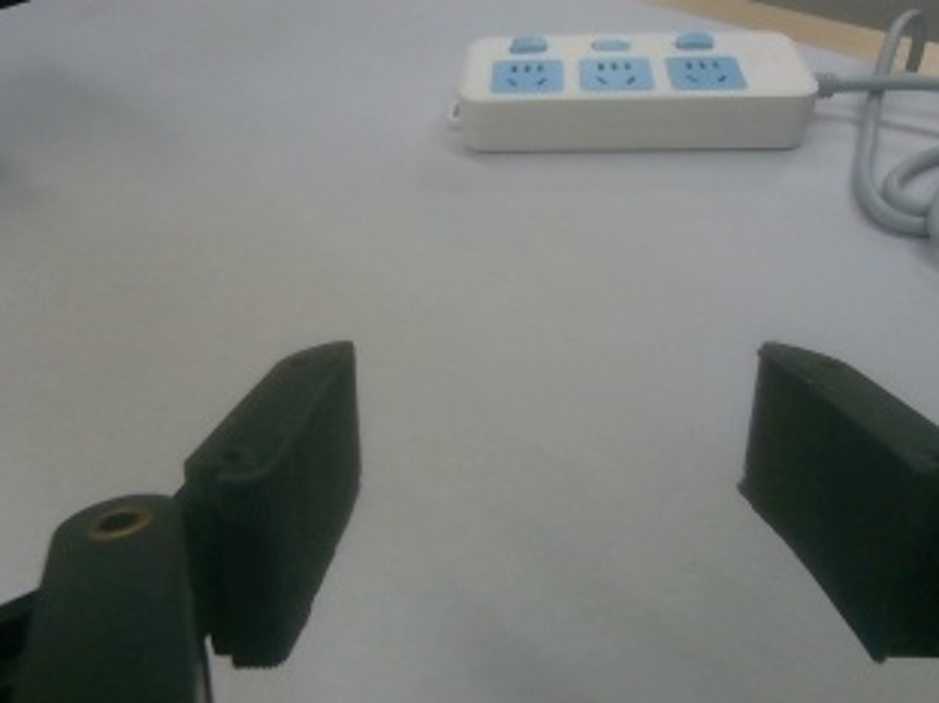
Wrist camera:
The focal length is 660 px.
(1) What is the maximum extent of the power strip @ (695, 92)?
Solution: In the real world, the longest dimension of the power strip @ (695, 92) is about 163 mm.
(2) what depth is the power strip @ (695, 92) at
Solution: The estimated depth of the power strip @ (695, 92) from the camera is 299 mm.
